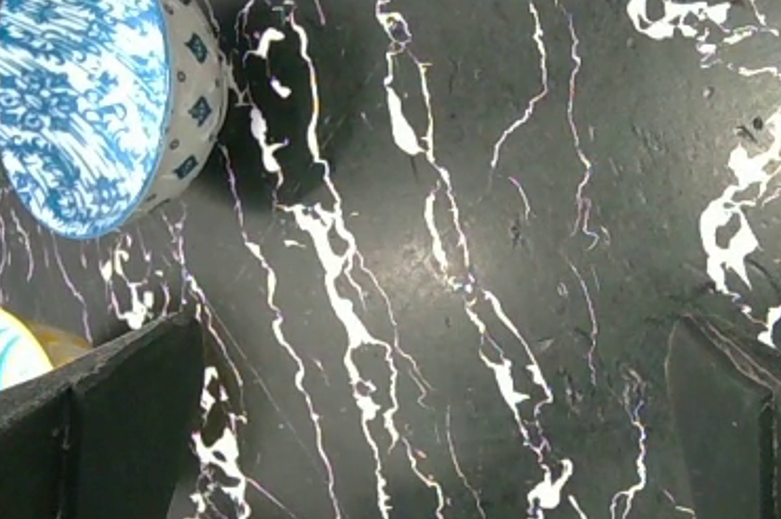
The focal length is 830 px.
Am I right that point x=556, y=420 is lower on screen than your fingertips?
Yes.
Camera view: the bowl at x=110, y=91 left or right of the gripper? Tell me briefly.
The side of the gripper that the bowl at x=110, y=91 is on is the left.
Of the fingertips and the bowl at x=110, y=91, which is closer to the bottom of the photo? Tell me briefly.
The fingertips are closer to the bottom edge than the bowl at x=110, y=91.
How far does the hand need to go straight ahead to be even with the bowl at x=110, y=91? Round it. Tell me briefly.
Along the tool axis, the bowl at x=110, y=91 sits beyond the tool tip by 20 cm.
